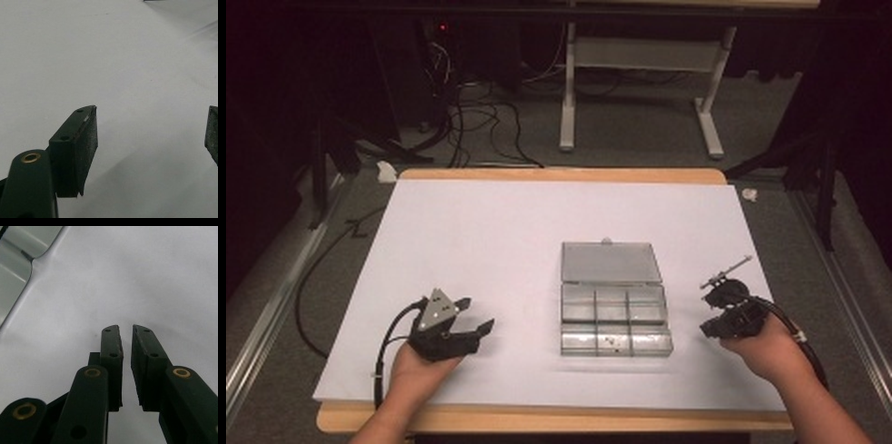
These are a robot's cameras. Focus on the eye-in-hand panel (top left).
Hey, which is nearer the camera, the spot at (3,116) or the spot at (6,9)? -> the spot at (3,116)
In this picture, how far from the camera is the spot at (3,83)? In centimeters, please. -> approx. 18.0 cm
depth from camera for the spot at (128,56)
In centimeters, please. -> approx. 18.9 cm
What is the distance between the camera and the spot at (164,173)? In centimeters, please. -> approx. 11.5 cm
